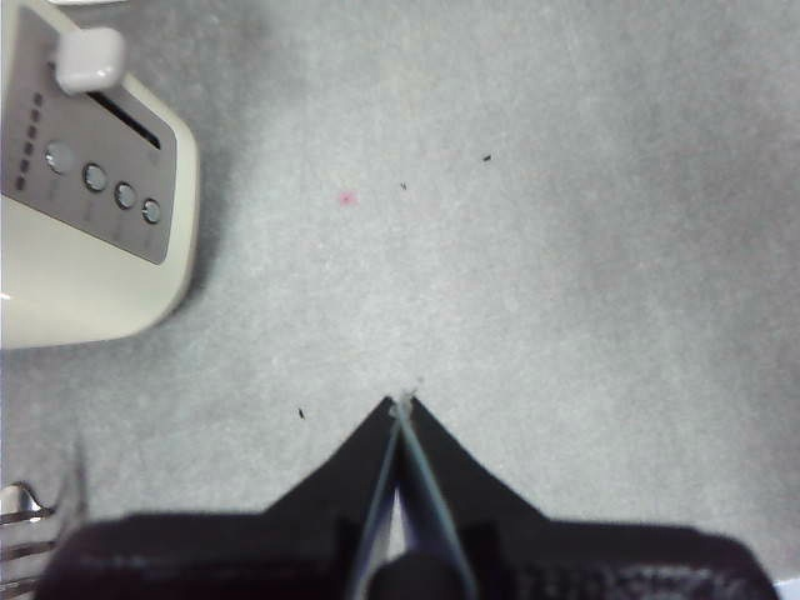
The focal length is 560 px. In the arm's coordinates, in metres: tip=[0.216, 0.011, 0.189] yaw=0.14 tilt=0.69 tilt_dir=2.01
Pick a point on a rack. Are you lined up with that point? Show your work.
Rack: at (26, 513)
Where the gripper would land if it went straight down: (484, 439)
Error right in the picture ~ -0.267 m
Error up in the picture ~ -0.043 m
Picture right, in the arm's axes = (cos(yaw), sin(yaw)) = (cos(0.14), sin(0.14)) = (0.990, 0.140)
Picture up, in the arm's axes = (-sin(yaw), cos(yaw)) = (-0.140, 0.990)
Move = error right * picture right + error up * picture up = -0.267 * (0.990, 0.140) + (-0.043) * (-0.140, 0.990) = (-0.258, -0.080) m
Target = tip + move = (0.216, 0.011) + (-0.258, -0.080) = (-0.042, -0.069) m
Distance to move = sqrt((-0.258)**2 + (-0.080)**2) = 0.270 m
Lined up (within 0.02 m)? 0.270 >= 0.02, so no
